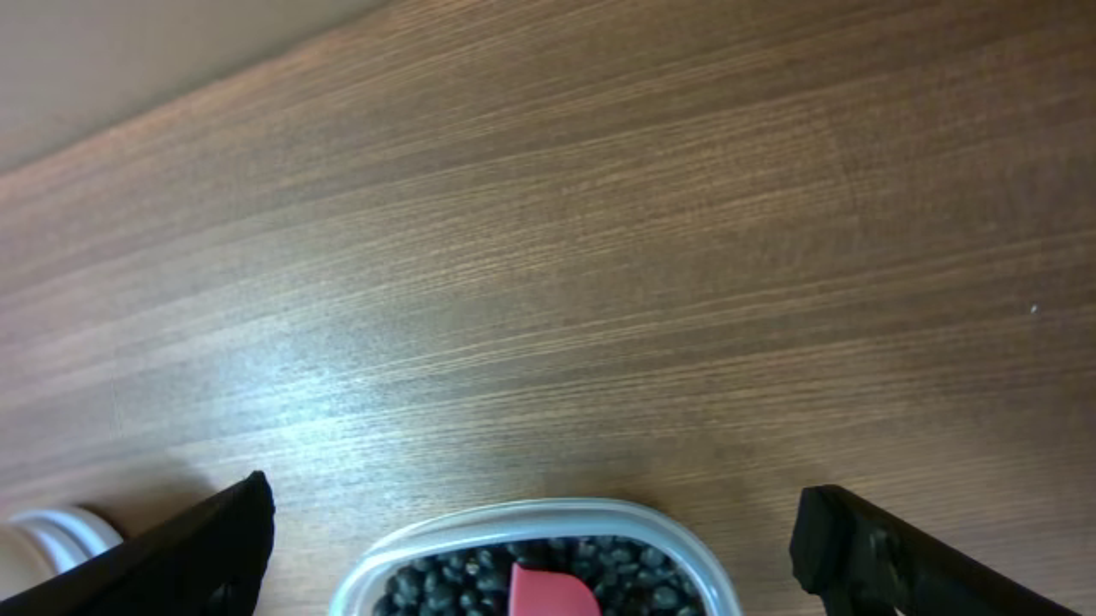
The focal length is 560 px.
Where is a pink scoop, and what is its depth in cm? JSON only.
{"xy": [545, 592], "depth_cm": 21.0}
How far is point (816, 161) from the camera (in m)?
0.26
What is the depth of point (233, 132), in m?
0.36
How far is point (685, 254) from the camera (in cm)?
26.8
